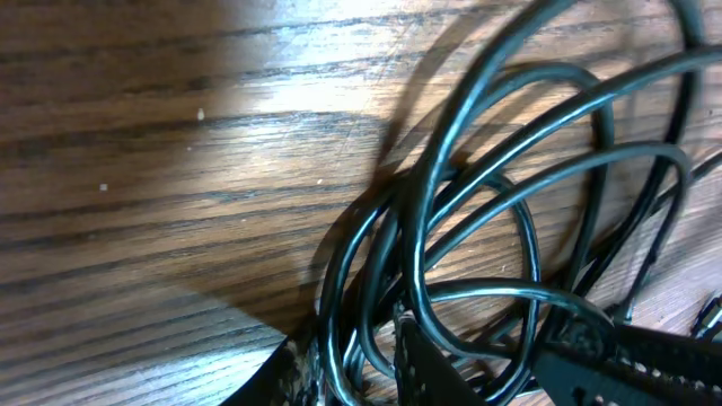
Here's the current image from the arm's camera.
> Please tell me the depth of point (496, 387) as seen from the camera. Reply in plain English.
Around 5.8 inches.
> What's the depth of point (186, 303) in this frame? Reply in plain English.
It's 3.0 inches away.
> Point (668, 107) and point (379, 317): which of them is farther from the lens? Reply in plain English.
The more distant is point (668, 107).
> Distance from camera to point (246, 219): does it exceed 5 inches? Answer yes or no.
no
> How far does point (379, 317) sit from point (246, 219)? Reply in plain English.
~1.8 inches
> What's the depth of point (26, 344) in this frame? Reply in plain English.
Looks like 2.6 inches.
